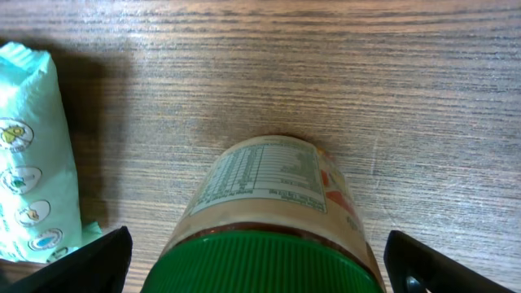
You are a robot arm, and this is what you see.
For the fingers to line up with the green glove pack, the hand should shift 10cm to the left.
